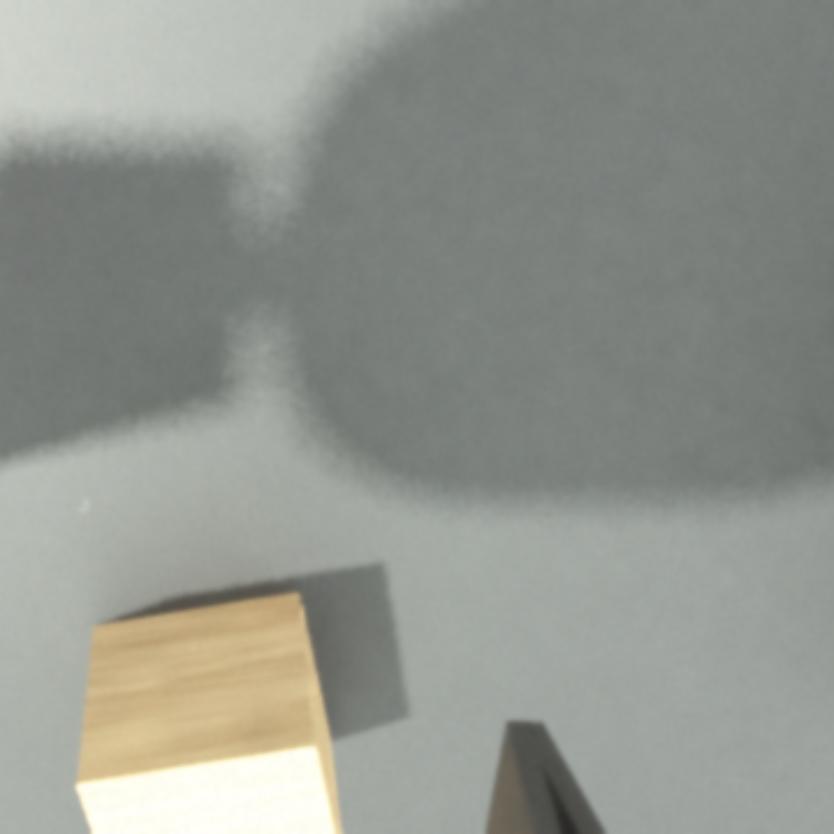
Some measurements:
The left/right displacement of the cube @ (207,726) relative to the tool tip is 0.9 centimeters to the right.
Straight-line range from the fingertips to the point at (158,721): 3.1 centimeters.
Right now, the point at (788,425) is 8.9 centimeters from the gripper tips.
